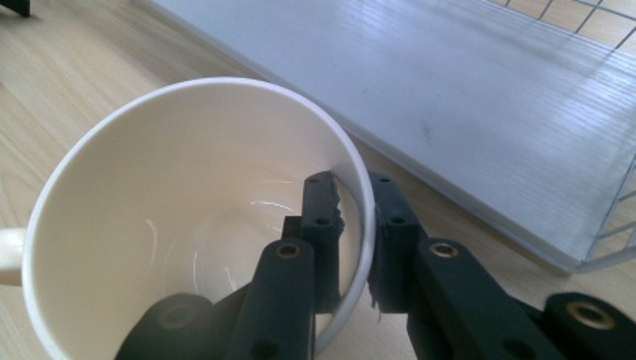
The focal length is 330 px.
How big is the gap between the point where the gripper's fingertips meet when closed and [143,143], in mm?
80

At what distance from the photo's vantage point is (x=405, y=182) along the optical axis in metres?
0.192

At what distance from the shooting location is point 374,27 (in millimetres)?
237

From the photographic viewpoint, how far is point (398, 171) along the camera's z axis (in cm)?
19.5

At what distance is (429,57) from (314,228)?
18.7cm

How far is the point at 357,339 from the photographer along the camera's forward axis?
155 millimetres

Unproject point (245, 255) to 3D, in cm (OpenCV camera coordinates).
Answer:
(-3.8, 4.0, 17.1)

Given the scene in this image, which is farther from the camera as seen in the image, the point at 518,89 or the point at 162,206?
the point at 518,89

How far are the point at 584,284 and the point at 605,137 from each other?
0.084 m

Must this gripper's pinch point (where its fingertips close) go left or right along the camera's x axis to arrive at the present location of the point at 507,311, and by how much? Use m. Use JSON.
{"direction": "right", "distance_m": 0.022}

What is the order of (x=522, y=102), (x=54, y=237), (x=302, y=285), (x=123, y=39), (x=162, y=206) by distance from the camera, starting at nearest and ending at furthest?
(x=302, y=285) → (x=54, y=237) → (x=162, y=206) → (x=522, y=102) → (x=123, y=39)

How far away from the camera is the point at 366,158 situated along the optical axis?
0.202 m

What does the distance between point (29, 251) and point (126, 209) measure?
0.045 m

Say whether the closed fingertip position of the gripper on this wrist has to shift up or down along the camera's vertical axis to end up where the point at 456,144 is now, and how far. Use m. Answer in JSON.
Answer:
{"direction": "up", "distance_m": 0.026}

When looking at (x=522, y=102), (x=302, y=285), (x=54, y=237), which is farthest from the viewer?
(x=522, y=102)

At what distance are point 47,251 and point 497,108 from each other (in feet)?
0.724

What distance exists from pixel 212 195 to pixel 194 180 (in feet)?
0.046

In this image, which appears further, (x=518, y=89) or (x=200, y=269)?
(x=518, y=89)

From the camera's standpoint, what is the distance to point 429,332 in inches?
2.62

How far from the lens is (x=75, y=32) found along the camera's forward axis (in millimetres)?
283

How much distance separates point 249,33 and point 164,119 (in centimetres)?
14.5

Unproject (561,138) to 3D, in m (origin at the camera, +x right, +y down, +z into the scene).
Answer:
(0.138, -0.023, 0.183)

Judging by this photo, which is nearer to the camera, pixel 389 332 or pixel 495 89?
pixel 389 332

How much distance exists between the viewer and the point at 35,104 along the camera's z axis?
243 mm

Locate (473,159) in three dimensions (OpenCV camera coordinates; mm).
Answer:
(86, -11, 180)

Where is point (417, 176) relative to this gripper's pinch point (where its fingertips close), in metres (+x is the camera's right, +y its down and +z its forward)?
(0.050, -0.009, 0.078)

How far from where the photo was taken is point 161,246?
0.157m
